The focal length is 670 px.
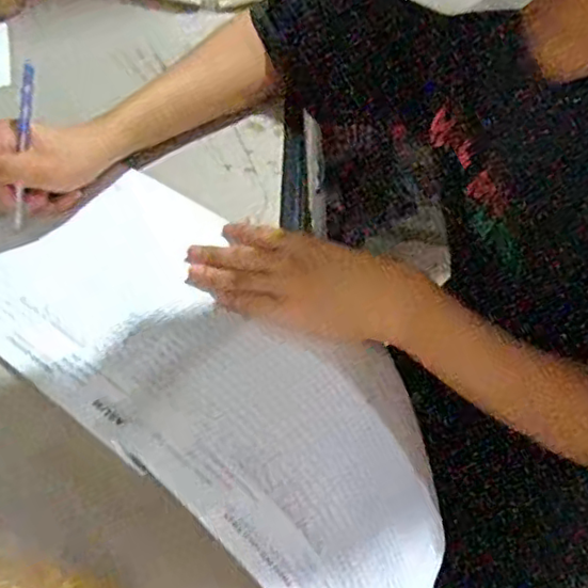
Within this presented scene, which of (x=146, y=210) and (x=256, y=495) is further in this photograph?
(x=146, y=210)

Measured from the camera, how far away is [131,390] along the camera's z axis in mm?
469

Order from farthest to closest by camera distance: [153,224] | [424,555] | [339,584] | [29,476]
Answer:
[153,224]
[424,555]
[29,476]
[339,584]

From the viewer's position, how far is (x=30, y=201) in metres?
0.57

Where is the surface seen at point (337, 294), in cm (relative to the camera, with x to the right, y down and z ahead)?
(3.3, 0.0, 49.9)

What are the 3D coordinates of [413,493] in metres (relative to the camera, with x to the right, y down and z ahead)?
(0.091, 0.152, 0.494)

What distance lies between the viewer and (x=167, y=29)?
82.6 cm

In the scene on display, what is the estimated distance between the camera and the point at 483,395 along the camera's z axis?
519mm

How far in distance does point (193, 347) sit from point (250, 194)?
179mm

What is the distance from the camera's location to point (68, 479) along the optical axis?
1.439 ft

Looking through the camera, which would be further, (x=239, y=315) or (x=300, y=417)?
(x=239, y=315)

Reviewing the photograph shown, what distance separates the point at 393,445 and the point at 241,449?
13.1cm

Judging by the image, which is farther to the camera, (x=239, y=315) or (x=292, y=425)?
(x=239, y=315)

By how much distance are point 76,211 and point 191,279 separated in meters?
0.15

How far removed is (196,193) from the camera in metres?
0.61

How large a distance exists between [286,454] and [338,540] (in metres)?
0.06

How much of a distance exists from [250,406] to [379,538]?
0.405 ft

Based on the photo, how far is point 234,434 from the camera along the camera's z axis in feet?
1.40

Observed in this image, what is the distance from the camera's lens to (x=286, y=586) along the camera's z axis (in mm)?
373

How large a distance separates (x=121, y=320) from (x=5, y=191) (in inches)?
5.88

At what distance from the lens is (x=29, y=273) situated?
56.0 cm

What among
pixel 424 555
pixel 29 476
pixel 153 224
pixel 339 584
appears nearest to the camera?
pixel 339 584

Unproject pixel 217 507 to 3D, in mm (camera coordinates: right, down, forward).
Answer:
(-45, 126, 390)
